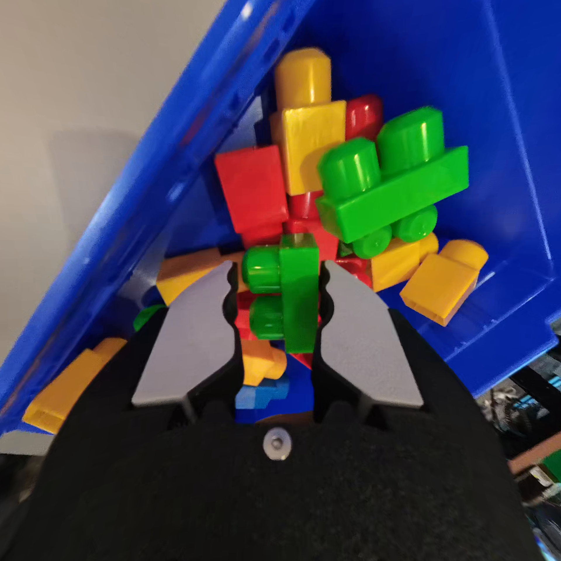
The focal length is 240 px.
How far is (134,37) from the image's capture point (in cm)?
10.7

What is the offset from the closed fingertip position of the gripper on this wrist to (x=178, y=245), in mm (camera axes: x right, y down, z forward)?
(-67, -14, 15)

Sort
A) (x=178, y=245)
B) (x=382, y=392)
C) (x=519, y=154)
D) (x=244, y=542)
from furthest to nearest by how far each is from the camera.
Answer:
(x=178, y=245) > (x=519, y=154) > (x=382, y=392) > (x=244, y=542)

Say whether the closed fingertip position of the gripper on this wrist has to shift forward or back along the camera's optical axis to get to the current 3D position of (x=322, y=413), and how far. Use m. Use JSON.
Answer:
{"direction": "forward", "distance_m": 0.028}

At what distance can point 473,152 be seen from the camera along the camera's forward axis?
0.368 ft

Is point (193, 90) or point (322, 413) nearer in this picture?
point (193, 90)

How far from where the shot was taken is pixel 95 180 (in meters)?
0.131

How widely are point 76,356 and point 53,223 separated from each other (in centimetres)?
8.5

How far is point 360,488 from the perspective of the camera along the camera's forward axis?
0.043m

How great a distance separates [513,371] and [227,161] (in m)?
0.205

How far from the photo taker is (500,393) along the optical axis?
7.324 feet

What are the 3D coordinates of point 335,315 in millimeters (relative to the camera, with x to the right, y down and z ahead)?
(21, 13, 88)

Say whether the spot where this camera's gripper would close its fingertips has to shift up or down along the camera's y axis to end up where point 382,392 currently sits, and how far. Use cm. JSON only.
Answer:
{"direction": "down", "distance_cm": 4.0}

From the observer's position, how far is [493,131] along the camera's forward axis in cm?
9.7

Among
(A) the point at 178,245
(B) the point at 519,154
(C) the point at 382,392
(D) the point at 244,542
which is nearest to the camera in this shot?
(D) the point at 244,542

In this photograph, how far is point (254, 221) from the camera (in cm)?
12.9

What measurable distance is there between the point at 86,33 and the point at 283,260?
0.132m

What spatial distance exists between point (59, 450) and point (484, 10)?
6.28 inches

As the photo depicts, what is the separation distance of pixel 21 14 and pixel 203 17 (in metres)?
0.073

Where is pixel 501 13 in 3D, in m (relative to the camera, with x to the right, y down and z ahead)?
(0.063, -0.076, 0.067)

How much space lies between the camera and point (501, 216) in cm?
13.5

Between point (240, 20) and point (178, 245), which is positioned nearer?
point (240, 20)

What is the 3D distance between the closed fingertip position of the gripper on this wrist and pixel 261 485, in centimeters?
11.1

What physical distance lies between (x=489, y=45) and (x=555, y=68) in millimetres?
20

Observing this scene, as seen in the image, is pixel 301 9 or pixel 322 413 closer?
pixel 301 9

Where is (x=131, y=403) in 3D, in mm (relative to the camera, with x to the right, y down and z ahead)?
(-38, 31, 60)

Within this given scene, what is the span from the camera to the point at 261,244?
0.143 m
